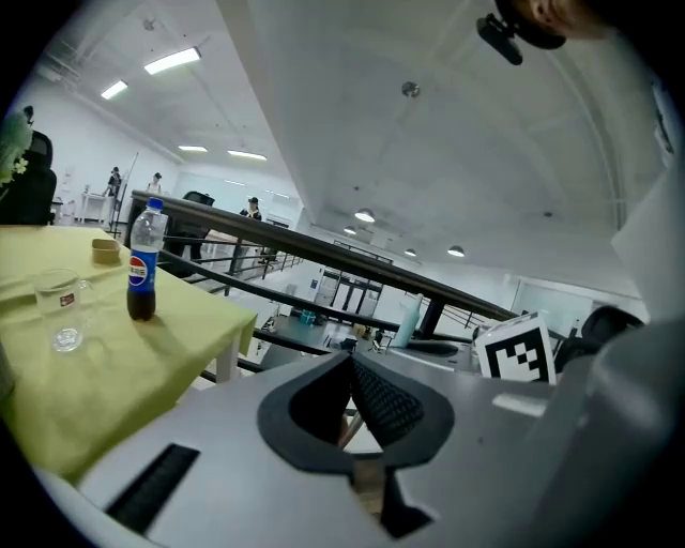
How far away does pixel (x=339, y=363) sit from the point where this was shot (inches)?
approx. 3.7 in
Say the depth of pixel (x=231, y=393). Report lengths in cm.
approx. 5.2 cm
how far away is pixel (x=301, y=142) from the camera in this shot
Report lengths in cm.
approx. 194.5 cm
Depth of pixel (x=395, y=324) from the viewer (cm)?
approx. 64.9 cm
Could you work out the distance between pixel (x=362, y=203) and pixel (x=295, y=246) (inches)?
approx. 193.5 in
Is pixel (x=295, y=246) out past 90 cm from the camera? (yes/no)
no
